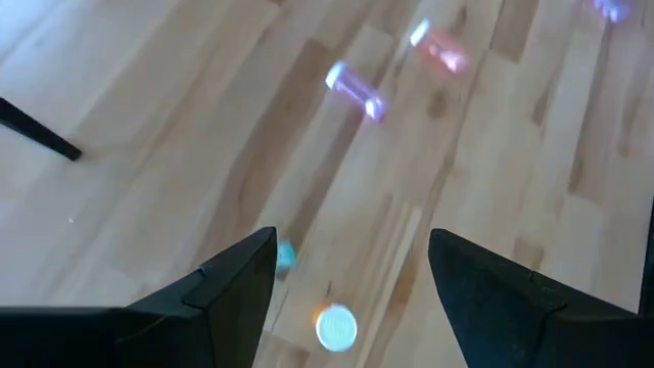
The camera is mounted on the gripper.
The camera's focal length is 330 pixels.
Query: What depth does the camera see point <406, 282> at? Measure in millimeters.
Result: 293 mm.
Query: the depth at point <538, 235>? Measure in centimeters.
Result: 32.1 cm.
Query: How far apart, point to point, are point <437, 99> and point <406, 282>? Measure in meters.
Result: 0.190 m.
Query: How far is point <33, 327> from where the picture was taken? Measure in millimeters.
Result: 34 mm.
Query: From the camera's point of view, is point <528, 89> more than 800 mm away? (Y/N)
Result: N.
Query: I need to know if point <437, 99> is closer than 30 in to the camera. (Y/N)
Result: Y.
